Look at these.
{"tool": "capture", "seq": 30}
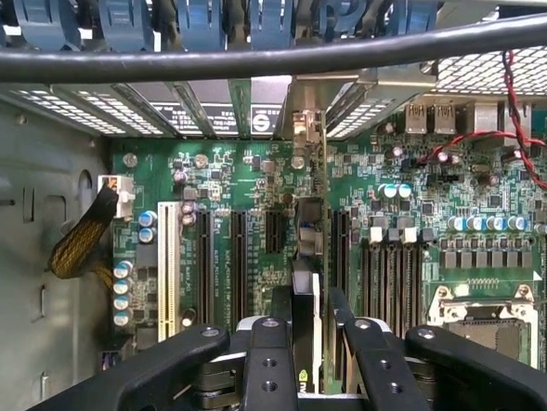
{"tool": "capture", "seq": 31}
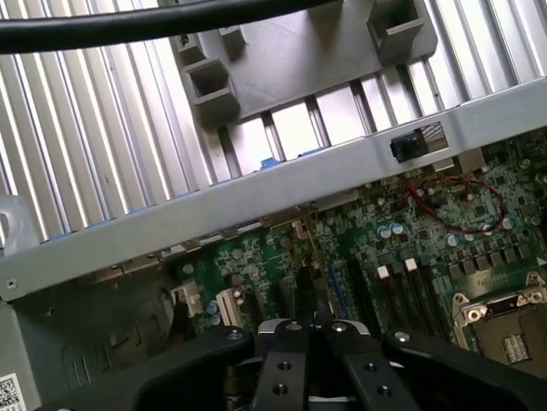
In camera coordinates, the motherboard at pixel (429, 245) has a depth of 27.4 cm.
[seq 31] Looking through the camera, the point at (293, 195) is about 13.4 cm away.
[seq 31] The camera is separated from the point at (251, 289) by 28.9 cm.
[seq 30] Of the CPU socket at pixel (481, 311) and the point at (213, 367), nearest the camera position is the point at (213, 367).
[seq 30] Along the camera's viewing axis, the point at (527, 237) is 23.3 cm out.
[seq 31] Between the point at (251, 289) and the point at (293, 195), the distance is 17.2 cm.
